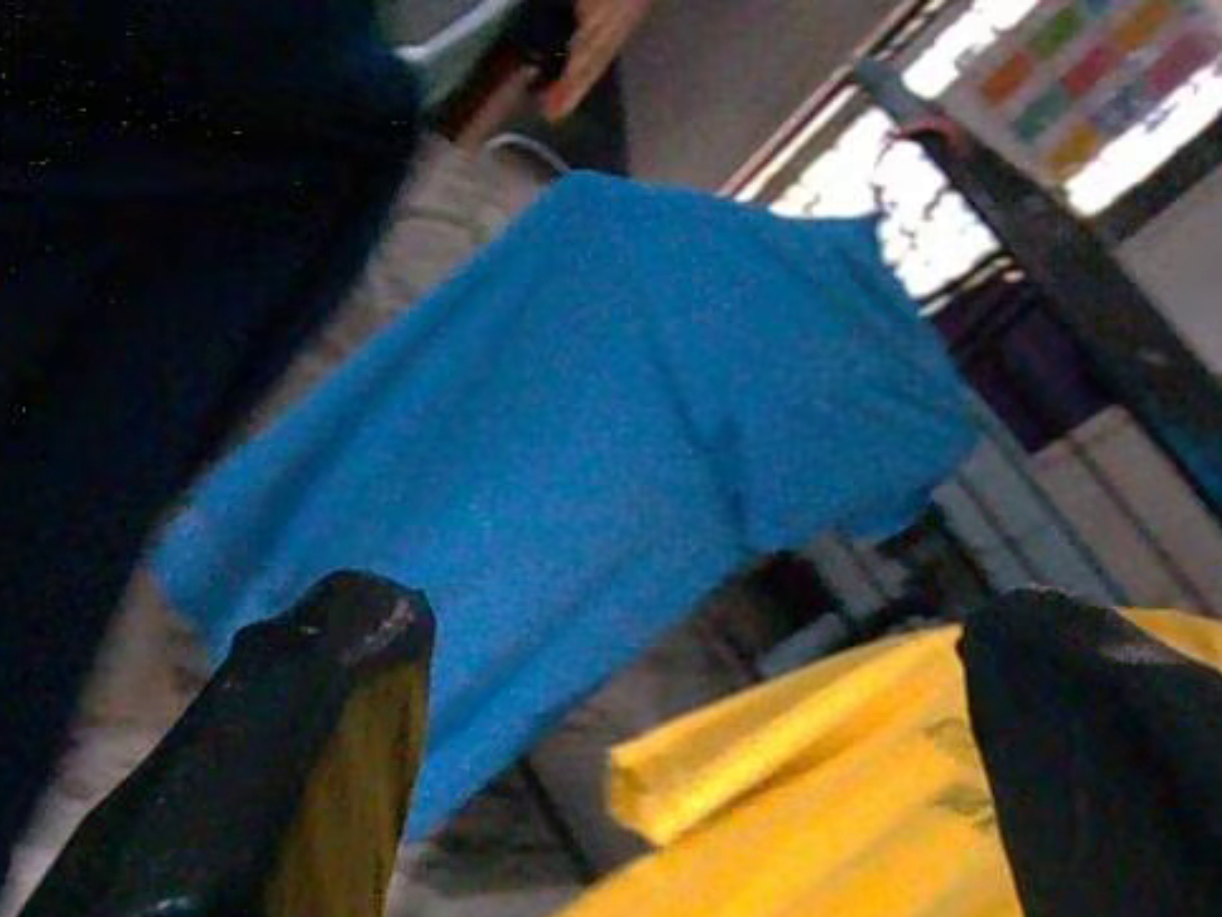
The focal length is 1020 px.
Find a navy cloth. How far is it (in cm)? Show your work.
Pixel: (670, 385)
Edges: (442, 285), (662, 627)
Size in the image = √((662 − 442)² + (627 − 285)²) = 407 px
Physical size ≈ 33.8 cm
Depth = focal length × physical size / size in the image = 1020 × 33.8 / 407 = 84.7 cm
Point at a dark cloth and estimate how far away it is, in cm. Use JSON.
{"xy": [1134, 759], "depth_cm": 7.0}
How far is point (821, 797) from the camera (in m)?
0.63
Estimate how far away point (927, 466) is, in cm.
84.0
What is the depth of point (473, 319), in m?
0.75
